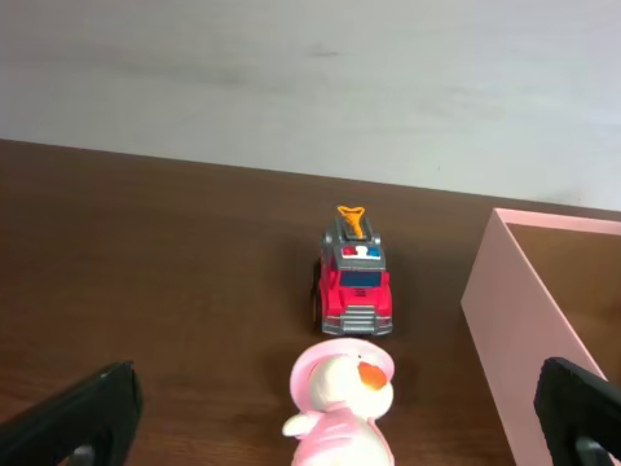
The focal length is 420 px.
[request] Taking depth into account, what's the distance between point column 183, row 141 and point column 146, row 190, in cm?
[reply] 11.7 cm.
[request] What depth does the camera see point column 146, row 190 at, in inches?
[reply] 21.5 in.
